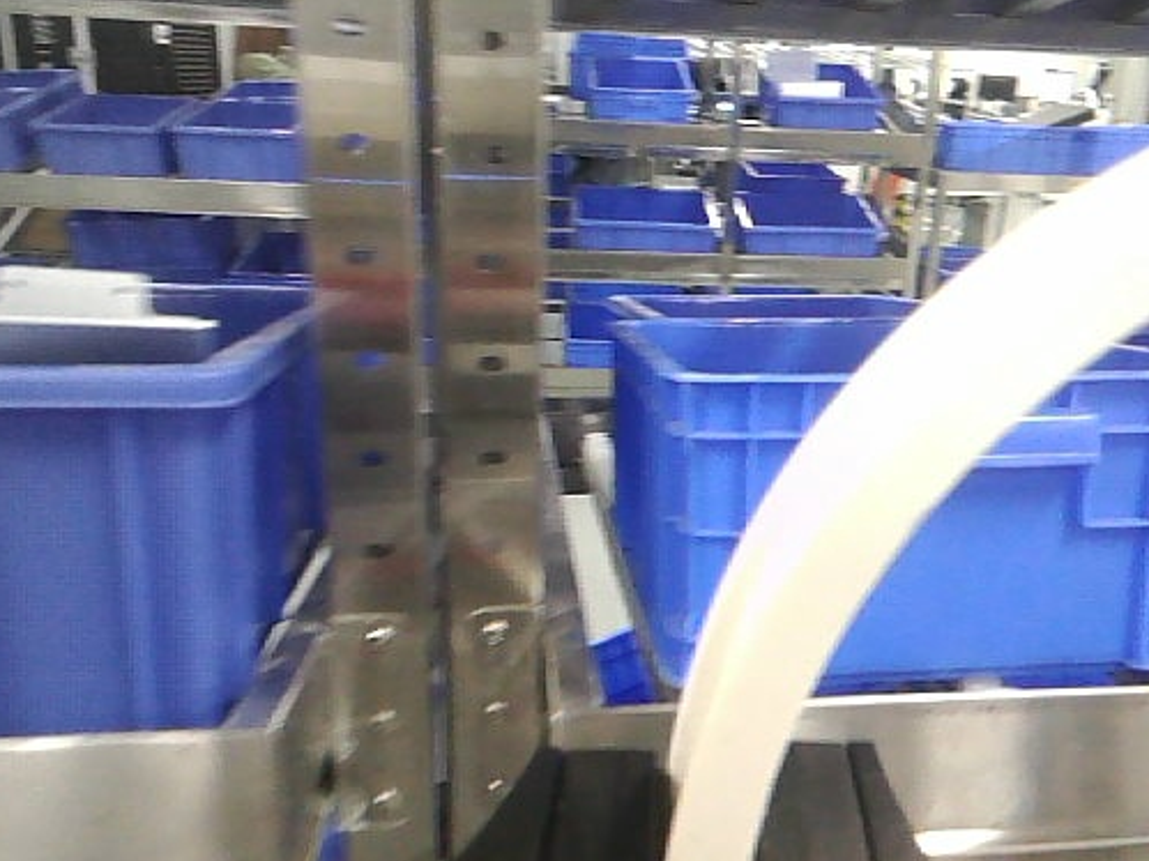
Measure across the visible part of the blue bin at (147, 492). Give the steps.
Real size ~ 15.3 cm
Edge pixels: (147, 364), (147, 726)
Size in pixels = 726 - 364 = 362 px
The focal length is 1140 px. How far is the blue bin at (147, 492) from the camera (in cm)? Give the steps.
Depth = focal length * real size / size in pixels = 1140 * 15.3 / 362 = 48.2 cm
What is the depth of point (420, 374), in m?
0.545
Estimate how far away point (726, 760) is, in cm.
9.2
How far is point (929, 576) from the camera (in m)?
0.600
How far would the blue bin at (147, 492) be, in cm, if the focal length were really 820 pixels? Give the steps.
Depth = focal length * real size / size in pixels = 820 * 15.3 / 362 = 34.7 cm
